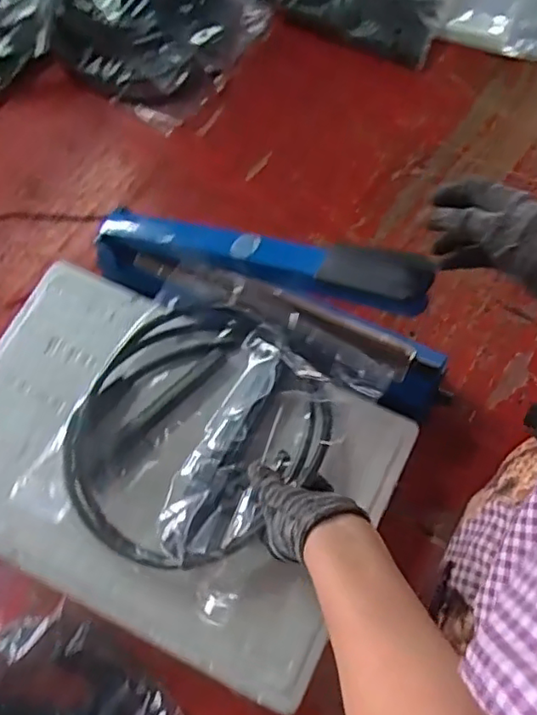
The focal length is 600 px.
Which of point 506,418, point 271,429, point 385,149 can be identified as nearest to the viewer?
point 271,429

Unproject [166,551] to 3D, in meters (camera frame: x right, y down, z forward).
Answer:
(-0.085, 0.166, 0.509)

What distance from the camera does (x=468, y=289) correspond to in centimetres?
67.8

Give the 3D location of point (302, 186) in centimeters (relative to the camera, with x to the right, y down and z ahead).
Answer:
(4.4, -21.2, 75.6)

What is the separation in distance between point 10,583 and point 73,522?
10.1cm

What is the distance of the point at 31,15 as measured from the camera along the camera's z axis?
765 millimetres

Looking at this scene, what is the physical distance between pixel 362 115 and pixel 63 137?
1.269ft

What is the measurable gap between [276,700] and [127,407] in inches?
11.71

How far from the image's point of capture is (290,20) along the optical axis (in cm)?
81.6

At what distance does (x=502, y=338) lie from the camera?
657mm

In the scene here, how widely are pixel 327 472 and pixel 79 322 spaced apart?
0.986ft

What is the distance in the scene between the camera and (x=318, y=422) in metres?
0.549

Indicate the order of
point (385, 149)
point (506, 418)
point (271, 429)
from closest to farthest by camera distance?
point (271, 429) → point (506, 418) → point (385, 149)

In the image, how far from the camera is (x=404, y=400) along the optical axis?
57.9cm

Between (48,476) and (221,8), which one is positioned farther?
(221,8)

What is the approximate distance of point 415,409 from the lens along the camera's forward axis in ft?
1.899

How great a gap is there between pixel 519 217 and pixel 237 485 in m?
0.318

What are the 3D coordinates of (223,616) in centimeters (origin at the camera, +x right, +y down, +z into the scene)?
(-3.6, 21.8, 49.6)

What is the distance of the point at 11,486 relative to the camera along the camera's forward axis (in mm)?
576

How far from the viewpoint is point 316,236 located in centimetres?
72.8

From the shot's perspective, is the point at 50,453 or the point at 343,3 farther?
the point at 343,3

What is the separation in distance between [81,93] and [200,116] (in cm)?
15.8

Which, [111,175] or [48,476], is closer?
[48,476]
